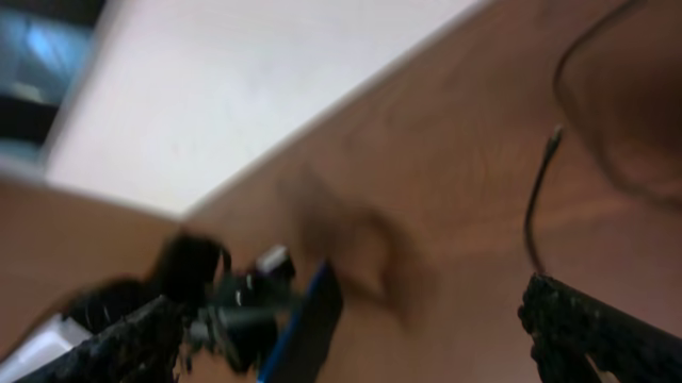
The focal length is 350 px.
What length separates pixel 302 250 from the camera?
23.80 inches

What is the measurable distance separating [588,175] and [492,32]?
243 millimetres

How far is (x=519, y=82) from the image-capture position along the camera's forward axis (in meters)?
0.42

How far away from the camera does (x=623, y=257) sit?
0.30 meters

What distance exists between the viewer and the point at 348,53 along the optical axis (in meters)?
0.56

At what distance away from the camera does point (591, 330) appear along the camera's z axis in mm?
70

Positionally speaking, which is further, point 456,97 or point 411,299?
point 456,97

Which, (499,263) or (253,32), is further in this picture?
(253,32)

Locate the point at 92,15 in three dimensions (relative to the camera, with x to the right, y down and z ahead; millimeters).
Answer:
(-374, -266, 522)

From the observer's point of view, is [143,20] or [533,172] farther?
[143,20]

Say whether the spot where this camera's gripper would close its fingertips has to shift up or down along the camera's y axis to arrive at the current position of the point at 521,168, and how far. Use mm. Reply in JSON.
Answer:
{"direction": "up", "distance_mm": 59}

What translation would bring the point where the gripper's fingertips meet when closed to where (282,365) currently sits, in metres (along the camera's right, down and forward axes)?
(-0.047, 0.117, 0.202)

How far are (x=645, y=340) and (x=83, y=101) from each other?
0.80 meters

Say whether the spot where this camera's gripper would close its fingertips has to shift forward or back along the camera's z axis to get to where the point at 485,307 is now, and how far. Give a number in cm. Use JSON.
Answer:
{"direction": "forward", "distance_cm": 26.9}

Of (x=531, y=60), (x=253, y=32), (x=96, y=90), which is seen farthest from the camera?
(x=96, y=90)

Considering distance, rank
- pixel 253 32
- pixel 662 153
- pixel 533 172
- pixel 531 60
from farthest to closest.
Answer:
pixel 253 32
pixel 531 60
pixel 533 172
pixel 662 153

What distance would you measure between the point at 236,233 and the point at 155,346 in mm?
733

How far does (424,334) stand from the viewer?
402 millimetres

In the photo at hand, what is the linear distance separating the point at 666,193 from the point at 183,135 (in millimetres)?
746

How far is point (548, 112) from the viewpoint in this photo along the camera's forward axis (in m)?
0.38

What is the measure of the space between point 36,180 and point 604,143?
43.84 inches

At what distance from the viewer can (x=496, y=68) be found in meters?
0.45

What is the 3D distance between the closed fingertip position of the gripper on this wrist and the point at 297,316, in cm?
24.6

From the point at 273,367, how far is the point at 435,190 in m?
0.29

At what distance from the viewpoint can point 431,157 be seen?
475mm

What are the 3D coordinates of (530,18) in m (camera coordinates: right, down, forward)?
(0.244, -0.218, 0.435)

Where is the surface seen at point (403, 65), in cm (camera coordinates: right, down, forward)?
(10.9, -20.6, 57.2)
